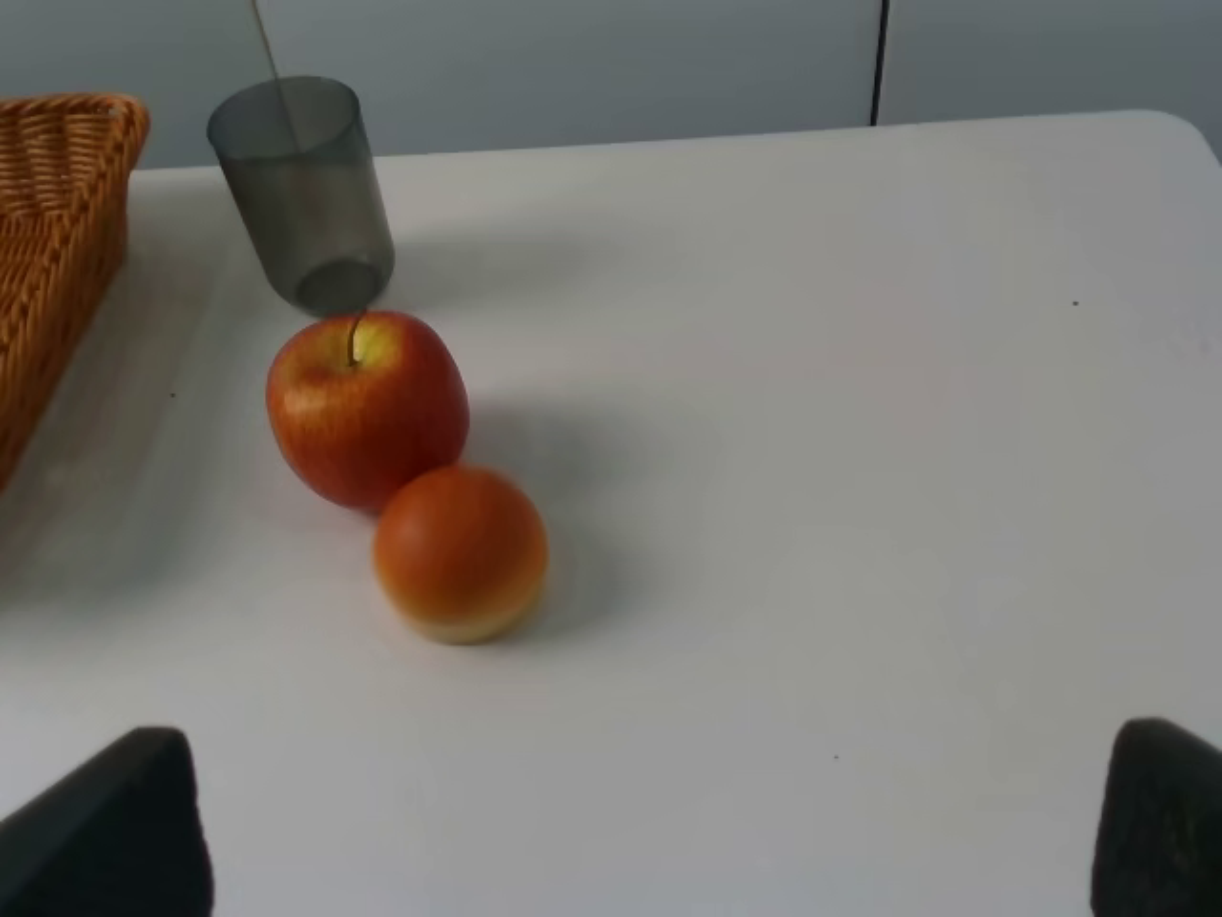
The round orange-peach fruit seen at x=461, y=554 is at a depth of 40.9 centimetres.
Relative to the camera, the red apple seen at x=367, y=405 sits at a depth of 43.4 centimetres.
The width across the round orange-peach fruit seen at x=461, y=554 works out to 6.3 centimetres.
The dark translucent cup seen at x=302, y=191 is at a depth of 51.9 centimetres.
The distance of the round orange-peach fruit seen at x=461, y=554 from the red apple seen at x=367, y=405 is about 7.1 centimetres.
